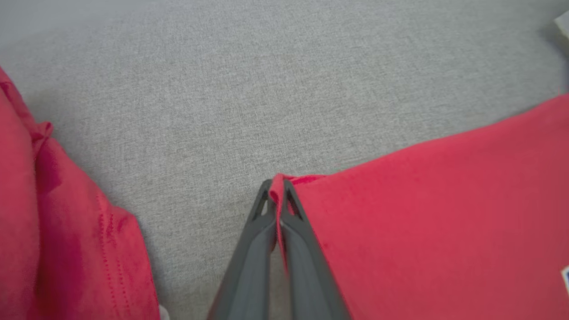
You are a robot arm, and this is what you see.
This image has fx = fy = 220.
camera depth of the spot at (193, 138) ... 14.2 cm
camera range to the spot at (237, 58) ... 17.1 cm
line length the spot at (237, 58) to the spot at (193, 138) ... 7.5 cm
sensor-to-spot at (399, 259) distance ... 11.5 cm
depth reading for the spot at (487, 102) ... 15.5 cm
the spot at (267, 43) observed depth ... 17.8 cm
lens-to-spot at (229, 181) distance ... 13.2 cm
the spot at (313, 147) distance from the spot at (229, 181) ... 5.5 cm
